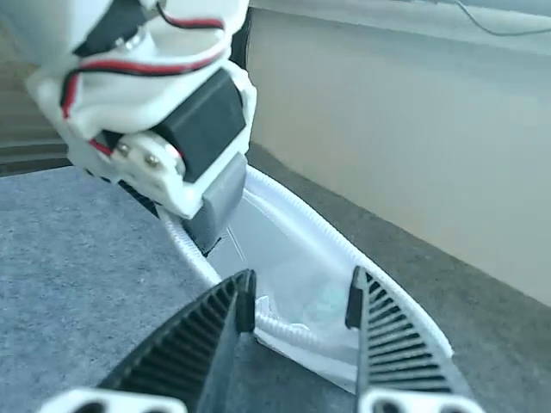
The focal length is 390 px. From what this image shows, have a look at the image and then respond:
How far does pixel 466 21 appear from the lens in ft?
1.268

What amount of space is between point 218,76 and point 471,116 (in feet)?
1.284

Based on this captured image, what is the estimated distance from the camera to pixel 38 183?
49.3 cm

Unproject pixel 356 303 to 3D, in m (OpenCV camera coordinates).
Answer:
(0.021, 0.029, 0.116)

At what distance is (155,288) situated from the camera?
0.356 metres

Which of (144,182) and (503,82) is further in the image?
(503,82)

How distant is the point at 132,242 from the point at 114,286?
71 millimetres

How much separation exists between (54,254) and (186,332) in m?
0.347

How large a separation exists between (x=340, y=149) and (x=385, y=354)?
0.531 metres

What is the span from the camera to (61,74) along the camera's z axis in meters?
0.119

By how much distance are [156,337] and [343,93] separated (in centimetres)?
53.3

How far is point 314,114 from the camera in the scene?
0.628 m

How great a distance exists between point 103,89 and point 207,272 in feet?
0.263

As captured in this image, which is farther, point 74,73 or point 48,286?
point 48,286

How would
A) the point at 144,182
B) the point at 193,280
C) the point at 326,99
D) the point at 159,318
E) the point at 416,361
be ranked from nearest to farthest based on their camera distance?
the point at 416,361 < the point at 144,182 < the point at 159,318 < the point at 193,280 < the point at 326,99

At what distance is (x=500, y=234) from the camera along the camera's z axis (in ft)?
1.458

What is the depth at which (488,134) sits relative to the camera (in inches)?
16.88

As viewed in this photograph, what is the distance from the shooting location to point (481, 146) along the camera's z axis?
437 mm

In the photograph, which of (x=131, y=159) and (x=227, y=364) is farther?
(x=131, y=159)

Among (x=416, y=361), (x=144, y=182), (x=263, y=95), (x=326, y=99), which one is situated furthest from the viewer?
(x=263, y=95)

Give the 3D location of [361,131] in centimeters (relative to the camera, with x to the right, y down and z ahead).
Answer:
(11.0, -11.0, 56.3)

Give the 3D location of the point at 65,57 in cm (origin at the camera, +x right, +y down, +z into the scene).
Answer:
(-6.5, -4.4, 11.5)

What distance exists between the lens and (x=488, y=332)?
0.368m
